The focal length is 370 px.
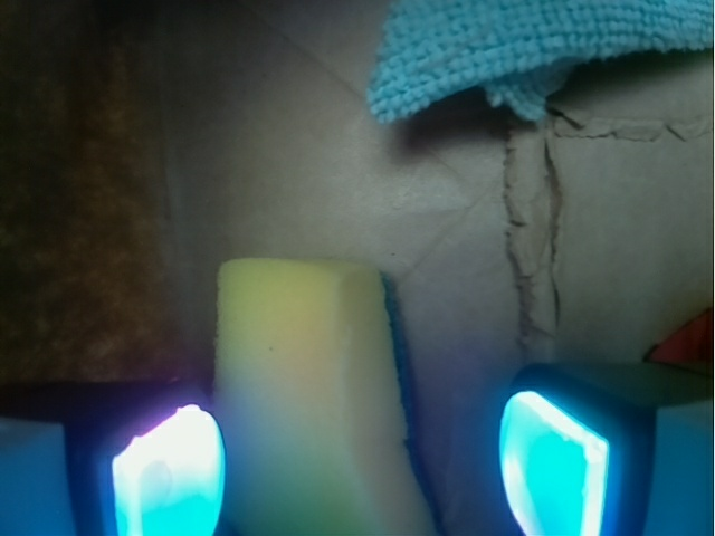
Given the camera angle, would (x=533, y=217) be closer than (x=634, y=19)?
No

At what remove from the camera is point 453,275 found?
3.15 inches

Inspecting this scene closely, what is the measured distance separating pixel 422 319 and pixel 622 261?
0.043 meters

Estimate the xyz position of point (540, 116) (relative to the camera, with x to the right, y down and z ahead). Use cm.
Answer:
(3.7, -2.9, 6.7)

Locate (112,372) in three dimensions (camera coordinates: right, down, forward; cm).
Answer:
(-5.4, 2.4, 8.5)

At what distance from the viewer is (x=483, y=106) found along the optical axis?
0.077 m

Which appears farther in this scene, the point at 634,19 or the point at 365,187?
the point at 365,187

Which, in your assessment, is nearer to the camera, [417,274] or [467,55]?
[467,55]

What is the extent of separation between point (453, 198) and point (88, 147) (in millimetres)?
82

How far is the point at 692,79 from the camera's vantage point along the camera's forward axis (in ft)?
0.225

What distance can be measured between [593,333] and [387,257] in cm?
4.7

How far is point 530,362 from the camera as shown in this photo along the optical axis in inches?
3.02

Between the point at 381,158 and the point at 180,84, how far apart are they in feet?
0.179

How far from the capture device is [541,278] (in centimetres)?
7.6

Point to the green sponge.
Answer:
(314, 391)

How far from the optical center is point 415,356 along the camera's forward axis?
0.082m

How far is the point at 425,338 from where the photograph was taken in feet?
0.267

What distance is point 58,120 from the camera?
0.240 feet
